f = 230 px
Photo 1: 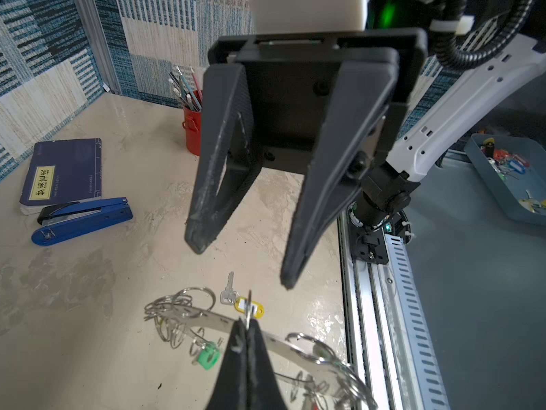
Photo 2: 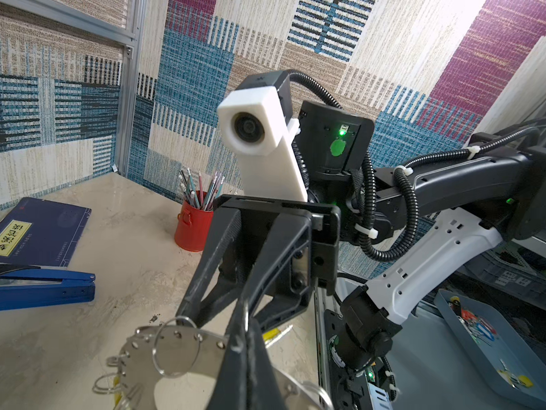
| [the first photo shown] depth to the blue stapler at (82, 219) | 368 mm |
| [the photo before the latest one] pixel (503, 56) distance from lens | 319 mm |
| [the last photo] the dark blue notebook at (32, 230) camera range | 393 mm |
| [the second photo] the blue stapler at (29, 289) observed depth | 302 mm |
